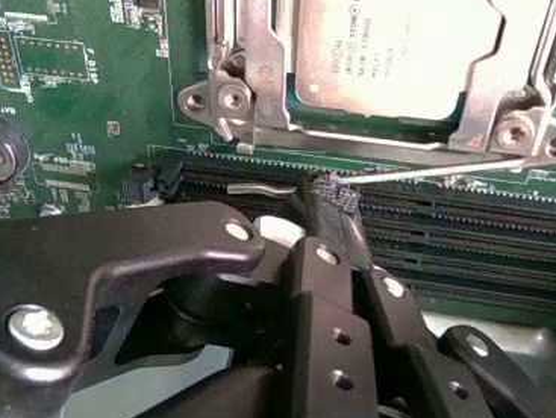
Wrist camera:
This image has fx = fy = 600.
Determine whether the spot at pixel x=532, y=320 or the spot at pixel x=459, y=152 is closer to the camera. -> the spot at pixel x=459, y=152
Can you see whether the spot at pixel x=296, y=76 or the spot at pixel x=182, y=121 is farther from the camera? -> the spot at pixel x=182, y=121
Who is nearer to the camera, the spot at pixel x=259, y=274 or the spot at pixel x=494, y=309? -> the spot at pixel x=259, y=274
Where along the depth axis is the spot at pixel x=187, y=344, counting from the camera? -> roughly 4.3 inches
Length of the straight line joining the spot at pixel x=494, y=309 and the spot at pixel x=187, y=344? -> roughly 4.5 inches
